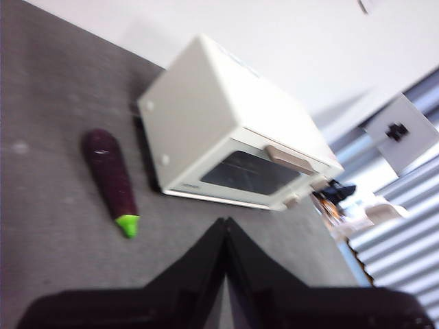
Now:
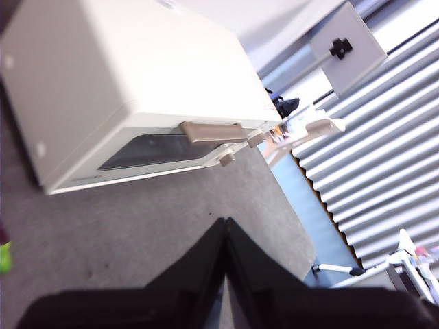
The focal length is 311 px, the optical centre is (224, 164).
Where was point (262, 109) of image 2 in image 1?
[326, 156]
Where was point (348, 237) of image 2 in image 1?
out of view
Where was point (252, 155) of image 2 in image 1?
[313, 215]
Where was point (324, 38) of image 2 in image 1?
[379, 125]
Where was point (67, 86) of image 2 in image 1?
[193, 114]
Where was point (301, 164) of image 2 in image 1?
[359, 258]
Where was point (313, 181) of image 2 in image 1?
[373, 279]
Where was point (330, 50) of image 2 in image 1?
[387, 133]
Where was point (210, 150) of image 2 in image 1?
[277, 188]
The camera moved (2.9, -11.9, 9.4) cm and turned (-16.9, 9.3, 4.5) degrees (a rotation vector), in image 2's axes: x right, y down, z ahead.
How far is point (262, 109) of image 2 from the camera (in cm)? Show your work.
Same point in image 1: (326, 156)
Lens distortion: small
Without the rotation = (326, 156) rotated by (16.9, -9.3, -4.5) degrees = (272, 57)
Disparity in y = 57 − 109 = -52 px
Pixels from centre = 57 − 164 = -107 px
Depth = (focal length × move down − pixels from centre × move ahead) / disparity = (311 × (-11.9) − (-107) × 9.4) / (-52) = (-3700.9 − (-1005.8)) / (-52) = -2695.1 / (-52) = 51.8 cm
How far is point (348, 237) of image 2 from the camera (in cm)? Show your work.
Same point in image 1: out of view, so can't triangulate
Depth ≈ 298.7 cm
